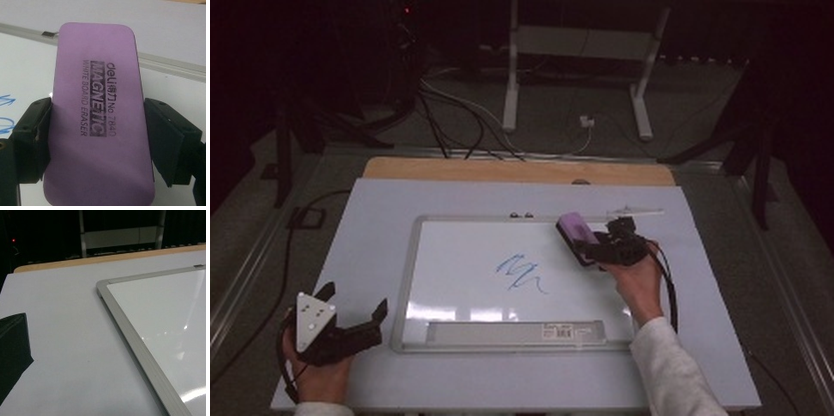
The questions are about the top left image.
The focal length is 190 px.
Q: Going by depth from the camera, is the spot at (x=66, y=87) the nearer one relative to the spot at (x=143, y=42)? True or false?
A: true
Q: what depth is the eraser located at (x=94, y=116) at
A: 8.7 centimetres
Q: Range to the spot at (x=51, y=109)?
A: 8.7 centimetres
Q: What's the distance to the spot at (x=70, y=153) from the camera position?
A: 8.0 centimetres
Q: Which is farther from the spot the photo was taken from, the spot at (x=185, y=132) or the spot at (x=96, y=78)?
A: the spot at (x=96, y=78)
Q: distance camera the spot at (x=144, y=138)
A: 8.5 centimetres
